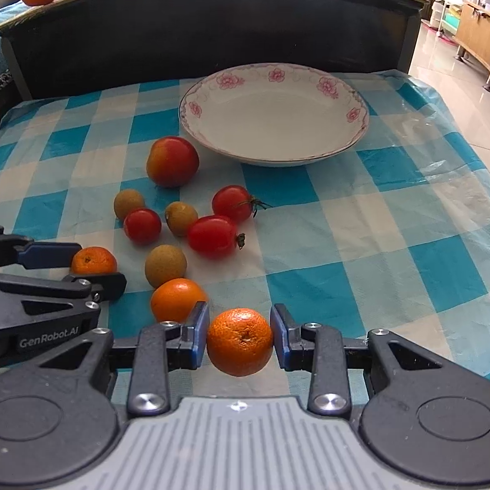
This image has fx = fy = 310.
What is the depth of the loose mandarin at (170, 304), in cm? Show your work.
True span ≈ 3.2 cm
Opposite edges: (155, 319), (195, 282)
Span in the image = √((195 - 155)² + (319 - 282)²) = 54 px
Distance = focal length · true span / span in the image = 310 · 3.2 / 54 = 18.4 cm
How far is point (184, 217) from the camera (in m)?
0.212
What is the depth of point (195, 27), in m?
0.315
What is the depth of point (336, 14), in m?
0.293
